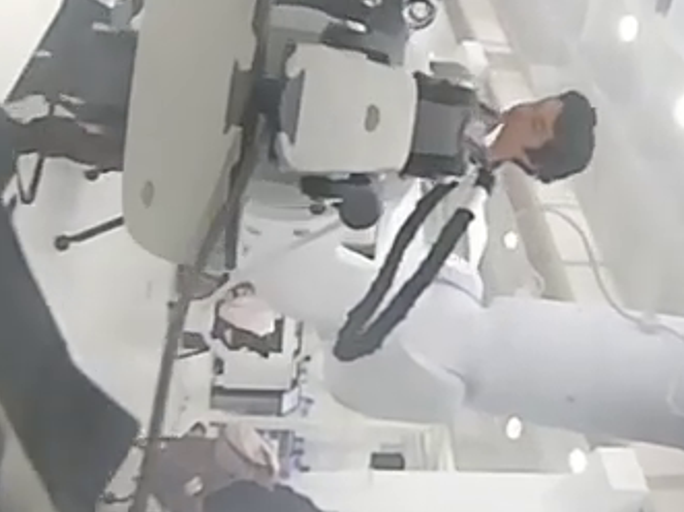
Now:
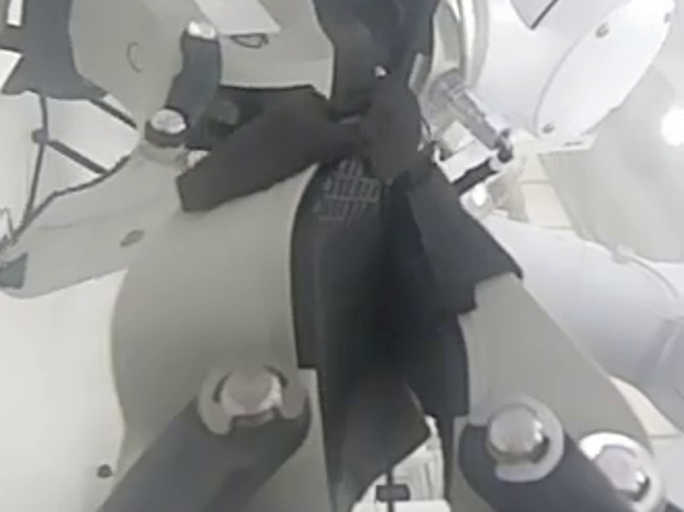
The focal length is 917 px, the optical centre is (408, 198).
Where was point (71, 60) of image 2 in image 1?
[126, 129]
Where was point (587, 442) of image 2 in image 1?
moved
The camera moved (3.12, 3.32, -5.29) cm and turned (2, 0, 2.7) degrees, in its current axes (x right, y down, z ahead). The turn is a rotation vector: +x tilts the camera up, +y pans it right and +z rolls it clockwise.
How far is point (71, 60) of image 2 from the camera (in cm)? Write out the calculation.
Match in image 1: (126, 129)
Lens distortion: small
Without the rotation = (126, 129) rotated by (-2, 0, -2.7) degrees = (124, 174)
Shift in y = 174 - 60 = 114 px
Pixels from centre = 174 - 198 = -24 px
Depth = (focal length * move down - pixels from centre * move ahead) / shift = (917 * 3.32 - (-24) * (-5.29)) / 114 = (3044.44 - 126.96) / 114 = 2917.48 / 114 = 25.6 cm
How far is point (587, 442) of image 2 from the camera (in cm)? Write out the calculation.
Match in image 1: it moved, so can't triangulate
Depth ≈ 9.2 cm
